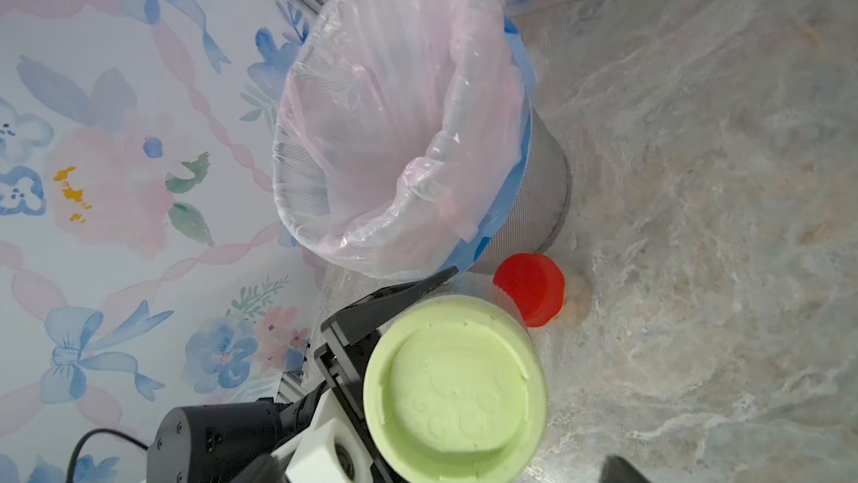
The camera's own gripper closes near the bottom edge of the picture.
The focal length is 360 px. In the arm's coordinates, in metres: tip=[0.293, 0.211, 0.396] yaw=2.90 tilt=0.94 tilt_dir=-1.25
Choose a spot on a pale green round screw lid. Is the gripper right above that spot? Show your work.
Pale green round screw lid: pixel (455, 392)
Where the gripper would land: (543, 444)
Offset right in the image ≈ -0.030 m
Offset up in the image ≈ 0.018 m
Image right, in the arm's axes = (cos(yaw), sin(yaw)) = (cos(2.90), sin(2.90)) = (-0.971, 0.239)
Image up, in the arm's axes = (-sin(yaw), cos(yaw)) = (-0.239, -0.971)
Move = offset right · image right + offset up · image up = -0.030 · (-0.971, 0.239) + 0.018 · (-0.239, -0.971) = (0.025, -0.025) m
New position = tip + move = (0.293, 0.211) + (0.025, -0.025) = (0.318, 0.186) m
Distance to move = √(0.025² + (-0.025)²) = 0.035 m
Lined up (within 0.02 m)? 0.035 ≥ 0.02, so no
